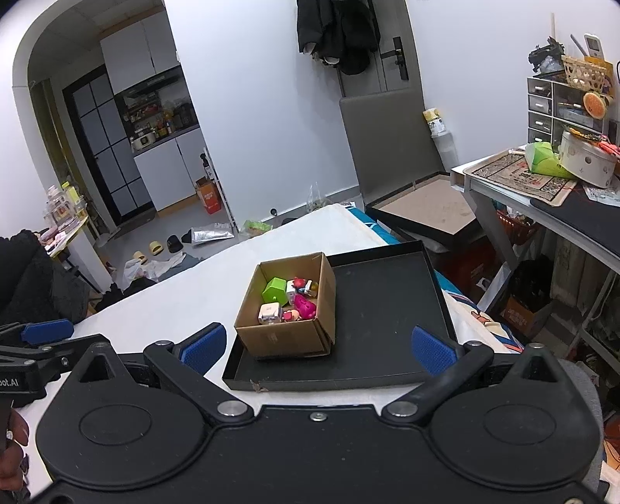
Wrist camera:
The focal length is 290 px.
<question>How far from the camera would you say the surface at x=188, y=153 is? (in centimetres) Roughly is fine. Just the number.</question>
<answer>261</answer>
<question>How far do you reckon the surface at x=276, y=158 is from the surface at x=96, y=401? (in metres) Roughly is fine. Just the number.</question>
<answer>1.88</answer>
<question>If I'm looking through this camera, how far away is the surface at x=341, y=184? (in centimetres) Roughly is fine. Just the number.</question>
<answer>203</answer>
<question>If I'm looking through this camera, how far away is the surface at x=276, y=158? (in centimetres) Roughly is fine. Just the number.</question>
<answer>179</answer>
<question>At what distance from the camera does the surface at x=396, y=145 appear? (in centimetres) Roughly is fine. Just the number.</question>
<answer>105</answer>
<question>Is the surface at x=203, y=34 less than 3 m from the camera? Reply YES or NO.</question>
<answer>YES</answer>
